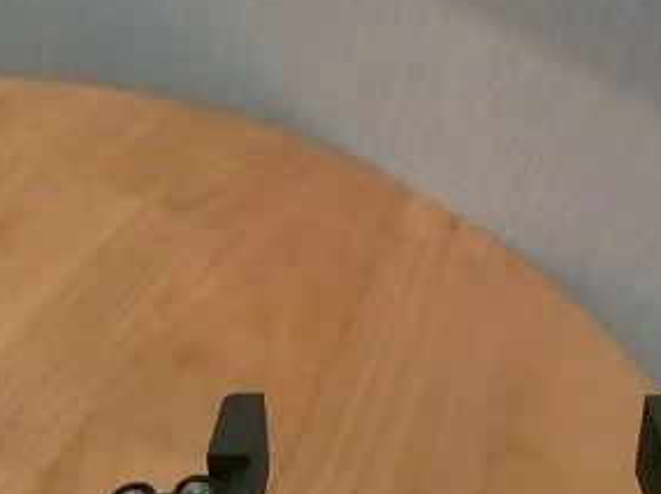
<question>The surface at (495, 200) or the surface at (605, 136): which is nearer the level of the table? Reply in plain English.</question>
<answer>It's the surface at (495, 200).</answer>
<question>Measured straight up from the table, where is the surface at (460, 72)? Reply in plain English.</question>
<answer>It's 3.3 inches up.</answer>
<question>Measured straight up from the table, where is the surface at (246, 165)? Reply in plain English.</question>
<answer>It's 0.0 inches up.</answer>
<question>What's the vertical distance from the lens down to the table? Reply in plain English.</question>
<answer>It's 11.8 inches up.</answer>
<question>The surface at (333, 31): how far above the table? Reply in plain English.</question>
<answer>Its height is 2.7 inches.</answer>
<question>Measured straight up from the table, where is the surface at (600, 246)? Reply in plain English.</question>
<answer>It's 1.1 inches up.</answer>
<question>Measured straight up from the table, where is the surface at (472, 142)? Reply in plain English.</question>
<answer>Its height is 1.9 inches.</answer>
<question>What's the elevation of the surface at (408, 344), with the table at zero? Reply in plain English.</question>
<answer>Its height is 0.0 inches.</answer>
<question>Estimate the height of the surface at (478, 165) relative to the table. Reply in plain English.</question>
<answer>Its height is 1.5 inches.</answer>
